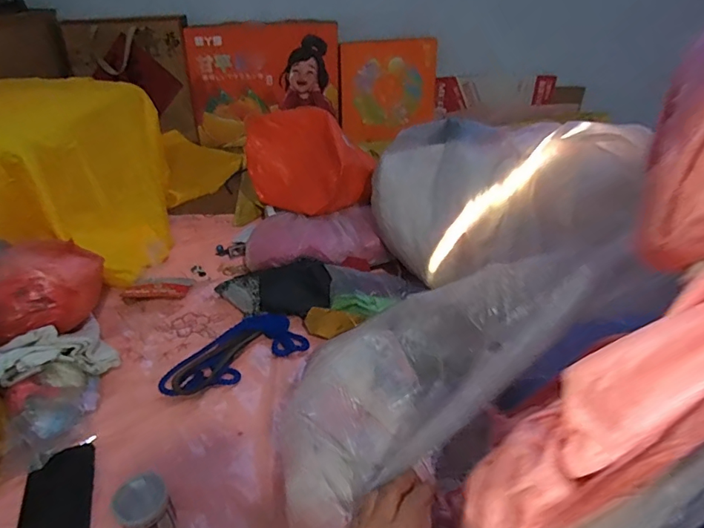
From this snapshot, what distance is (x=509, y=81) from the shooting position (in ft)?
5.37

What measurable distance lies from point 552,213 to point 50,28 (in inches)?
56.00

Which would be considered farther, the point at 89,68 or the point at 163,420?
the point at 89,68

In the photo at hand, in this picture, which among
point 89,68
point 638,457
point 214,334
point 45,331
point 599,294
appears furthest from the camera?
point 89,68

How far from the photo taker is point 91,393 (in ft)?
2.11

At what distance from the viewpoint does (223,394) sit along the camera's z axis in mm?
679

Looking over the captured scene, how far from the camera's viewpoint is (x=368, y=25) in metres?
1.63

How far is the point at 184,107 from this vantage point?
1452 millimetres

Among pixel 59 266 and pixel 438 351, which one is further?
pixel 59 266

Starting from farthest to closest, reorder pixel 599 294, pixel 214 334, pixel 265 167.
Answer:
pixel 265 167
pixel 214 334
pixel 599 294

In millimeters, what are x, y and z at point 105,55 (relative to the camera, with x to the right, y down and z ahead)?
(-710, -600, 1343)

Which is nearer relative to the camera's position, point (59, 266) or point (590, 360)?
point (590, 360)

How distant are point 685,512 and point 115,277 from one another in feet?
2.74

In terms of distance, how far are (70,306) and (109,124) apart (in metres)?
0.44

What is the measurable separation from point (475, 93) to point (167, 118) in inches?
39.90

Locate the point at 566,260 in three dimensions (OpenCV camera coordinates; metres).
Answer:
(0.302, -0.005, 0.710)

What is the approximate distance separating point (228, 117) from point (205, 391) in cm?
103.3

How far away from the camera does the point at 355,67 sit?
4.873 ft

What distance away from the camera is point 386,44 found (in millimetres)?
1439

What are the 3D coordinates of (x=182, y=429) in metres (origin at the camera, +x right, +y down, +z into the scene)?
(-0.226, 0.221, 0.629)

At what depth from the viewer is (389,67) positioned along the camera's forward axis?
4.873 ft

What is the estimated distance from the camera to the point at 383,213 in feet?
2.73

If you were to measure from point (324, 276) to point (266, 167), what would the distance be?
0.34 meters
